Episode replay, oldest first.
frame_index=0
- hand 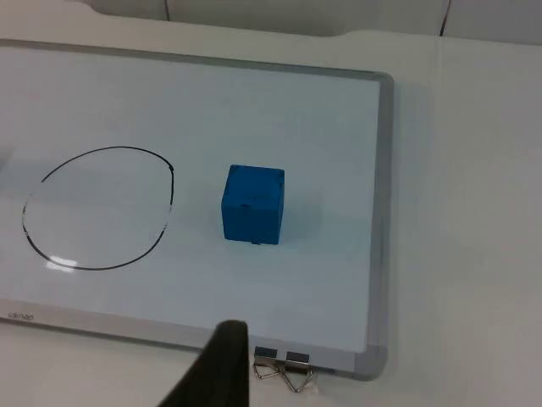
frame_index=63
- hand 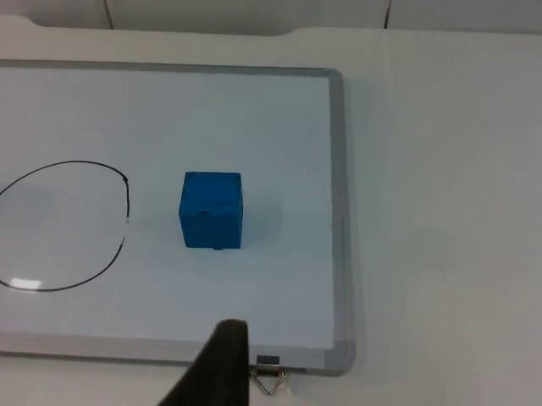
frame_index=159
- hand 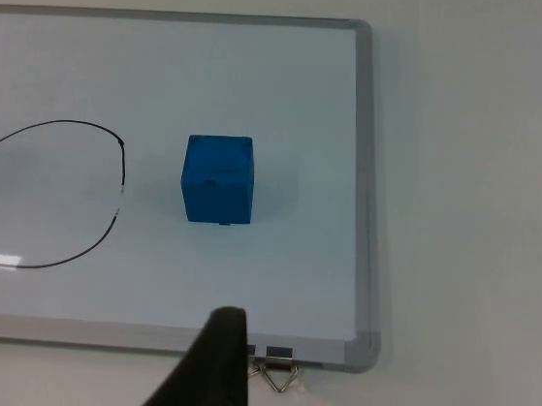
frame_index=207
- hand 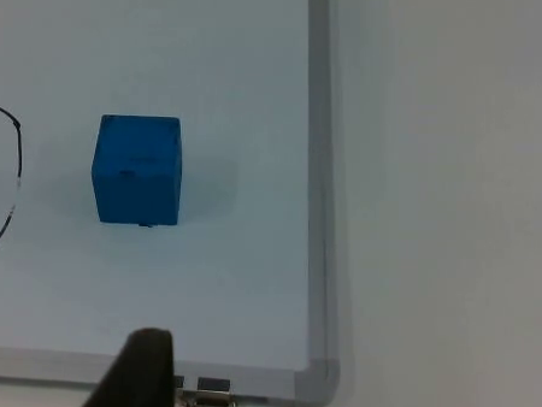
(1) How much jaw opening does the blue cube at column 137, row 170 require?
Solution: Approx. 5.3 cm
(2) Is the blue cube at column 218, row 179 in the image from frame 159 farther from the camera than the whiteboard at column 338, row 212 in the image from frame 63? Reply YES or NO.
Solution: NO
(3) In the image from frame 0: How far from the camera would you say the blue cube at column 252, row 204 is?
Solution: Approx. 43.0 cm
